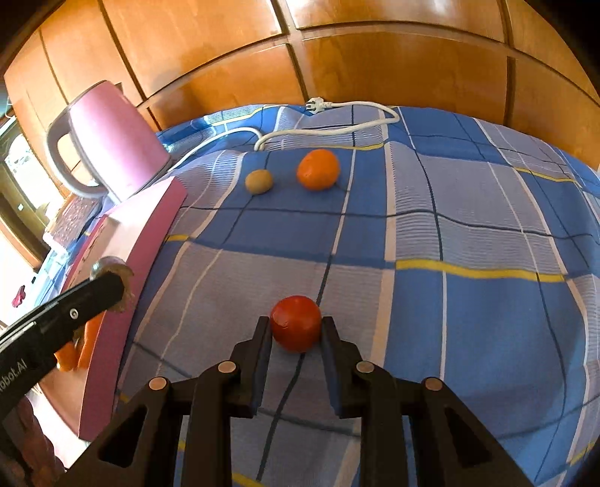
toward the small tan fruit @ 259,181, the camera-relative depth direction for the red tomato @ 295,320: farther
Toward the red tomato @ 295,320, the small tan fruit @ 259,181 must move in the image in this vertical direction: down.
